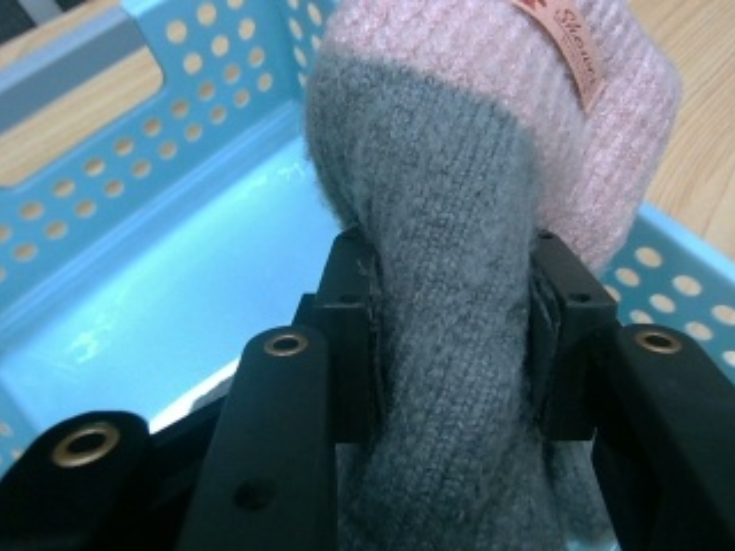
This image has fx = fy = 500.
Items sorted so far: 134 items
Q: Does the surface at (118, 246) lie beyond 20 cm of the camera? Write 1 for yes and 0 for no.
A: 1
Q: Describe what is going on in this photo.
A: A black gripper is holding a soft knitted item, part grey and part pink with a small label, over a blue plastic basket. The basket has rows of round holes in its sides and sits on a wood-grain surface.
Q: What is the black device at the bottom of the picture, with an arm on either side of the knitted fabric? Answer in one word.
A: Gripper
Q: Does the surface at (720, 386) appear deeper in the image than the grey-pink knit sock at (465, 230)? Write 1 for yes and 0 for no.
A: 0
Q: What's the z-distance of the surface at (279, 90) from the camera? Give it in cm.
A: Looks like 26.8 cm.
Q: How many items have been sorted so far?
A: So far, 134 items have been sorted.
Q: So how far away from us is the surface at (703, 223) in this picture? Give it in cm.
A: It's about 24.2 cm away.
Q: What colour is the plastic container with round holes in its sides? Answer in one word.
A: Blue
